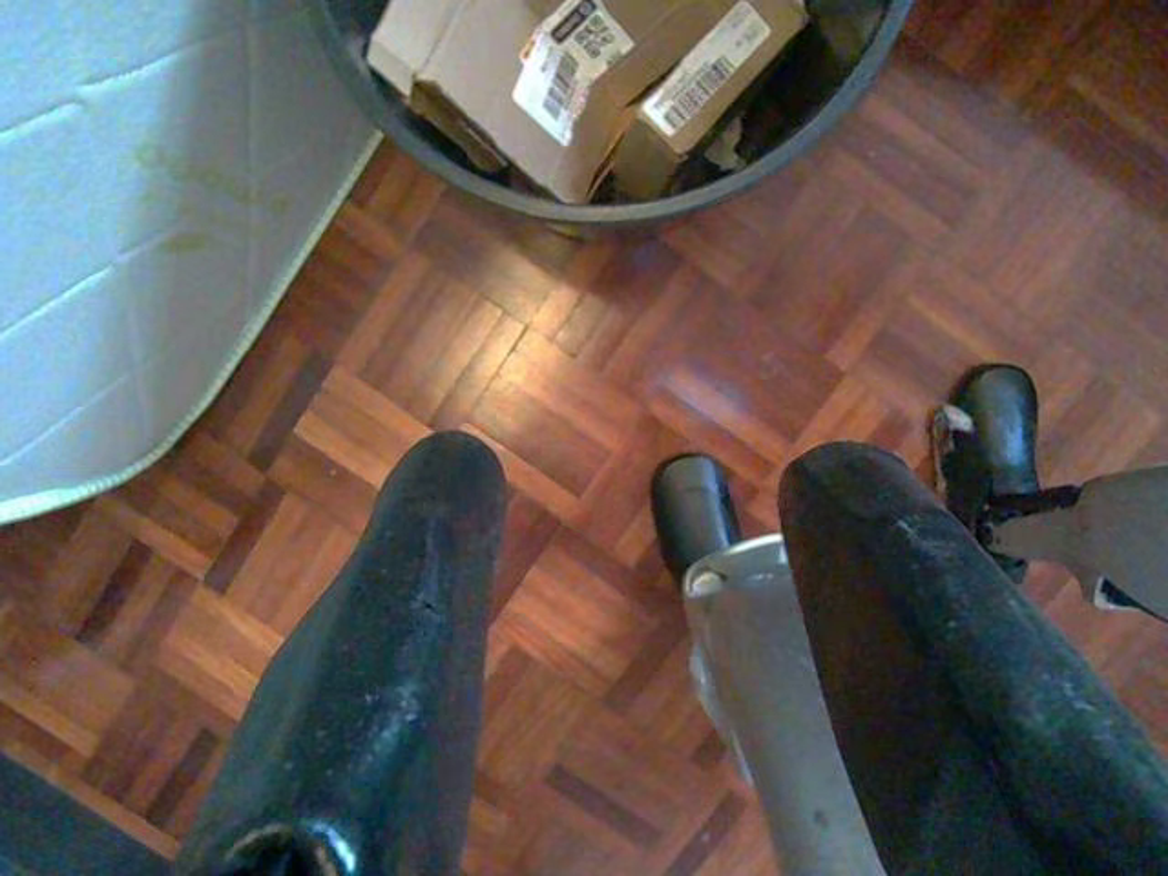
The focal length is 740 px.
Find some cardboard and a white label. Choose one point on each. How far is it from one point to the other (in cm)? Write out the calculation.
Cardboard: pixel (679, 117), depth ≈ 44.4 cm
White label: pixel (707, 68), depth ≈ 44.1 cm
Offset in the image plane ≈ 3.3 cm
Depth offset = 44.4 - 44.1 = 0.3 cm
Total distance = √(offset in the image plane² + depth offset²) = √(3.3² + 0.3²) = 3.3 cm
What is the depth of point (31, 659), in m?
0.727
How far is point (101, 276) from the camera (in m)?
0.479
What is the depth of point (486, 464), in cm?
9.7
